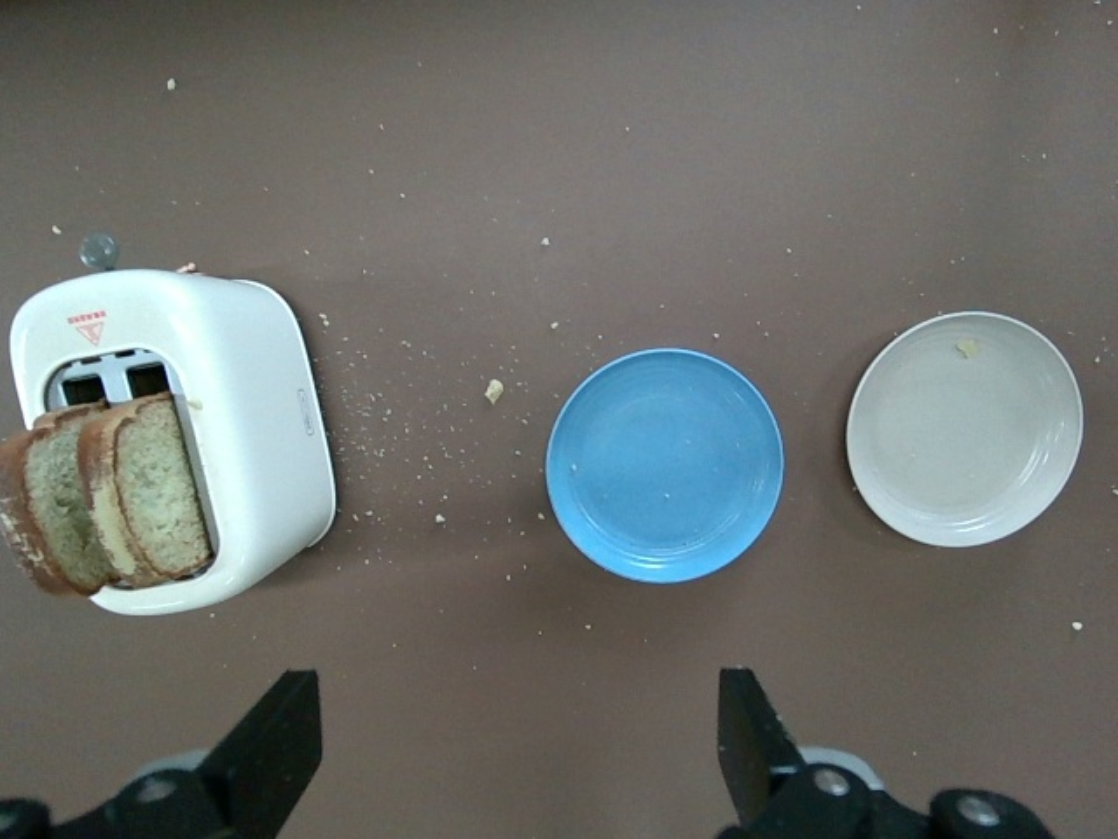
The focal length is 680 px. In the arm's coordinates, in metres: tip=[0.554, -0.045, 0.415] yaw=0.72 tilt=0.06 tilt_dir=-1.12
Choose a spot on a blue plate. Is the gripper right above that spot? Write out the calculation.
Blue plate: pixel (666, 455)
Spot straight below the gripper: (561, 429)
Offset right in the picture ~ 0.088 m
Offset up in the picture ~ -0.027 m
Picture right, in the arm's axes = (cos(yaw), sin(yaw)) = (cos(0.72), sin(0.72)) = (0.752, 0.659)
Picture up, in the arm's axes = (-sin(yaw), cos(yaw)) = (-0.659, 0.752)
Move = offset right * picture right + offset up * picture up = 0.088 * (0.752, 0.659) + (-0.027) * (-0.659, 0.752) = (0.084, 0.038) m
Goal = tip + move = (0.554, -0.045) + (0.084, 0.038) = (0.638, -0.007) m
Distance to move = sqrt(0.084**2 + 0.038**2) = 0.092 m
Lined up (within 0.02 m)? 0.092 >= 0.02, so no
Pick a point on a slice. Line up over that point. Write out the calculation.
Slice: pixel (133, 464)
Spot straight below the gripper: (561, 429)
Offset right in the picture ~ -0.233 m
Offset up in the picture ~ 0.014 m, after correcting for the viewing angle (in raw pixels, the point is below the landing spot)
Picture right, in the arm's axes = (cos(yaw), sin(yaw)) = (cos(0.72), sin(0.72)) = (0.752, 0.659)
Picture up, in the arm's axes = (-sin(yaw), cos(yaw)) = (-0.659, 0.752)
Move = offset right * picture right + offset up * picture up = -0.233 * (0.752, 0.659) + 0.014 * (-0.659, 0.752) = (-0.184, -0.143) m
Goal = tip + move = (0.554, -0.045) + (-0.184, -0.143) = (0.370, -0.188) m
Distance to move = sqrt((-0.184)**2 + (-0.143)**2) = 0.233 m
Already lined up (within 0.02 m)? 0.233 >= 0.02, so no
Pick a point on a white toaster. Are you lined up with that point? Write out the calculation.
White toaster: pixel (117, 336)
Spot straight below the gripper: (561, 429)
Offset right in the picture ~ -0.268 m
Offset up in the picture ~ 0.085 m
Picture right, in the arm's axes = (cos(yaw), sin(yaw)) = (cos(0.72), sin(0.72)) = (0.752, 0.659)
Picture up, in the arm's axes = (-sin(yaw), cos(yaw)) = (-0.659, 0.752)
Move = offset right * picture right + offset up * picture up = -0.268 * (0.752, 0.659) + 0.085 * (-0.659, 0.752) = (-0.258, -0.113) m
Goal = tip + move = (0.554, -0.045) + (-0.258, -0.113) = (0.296, -0.158) m
Distance to move = sqrt((-0.258)**2 + (-0.113)**2) = 0.282 m
Lined up (within 0.02 m)? 0.282 >= 0.02, so no
